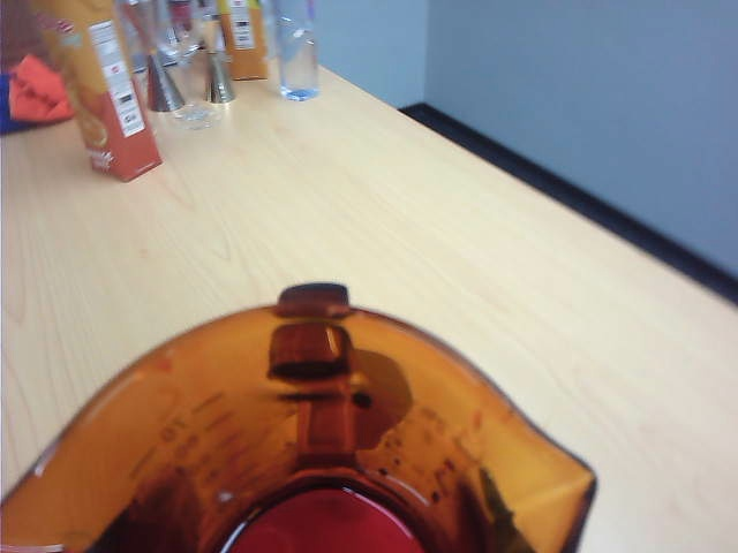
The juice carton near (x=103, y=93) and the point at (x=712, y=263) sit about 1.649 m from each other.
The point at (x=665, y=100) and the point at (x=147, y=59) sit about 1.408 m from each other.
The point at (x=574, y=128) and the point at (x=457, y=303) sit about 1.578 m from each other.
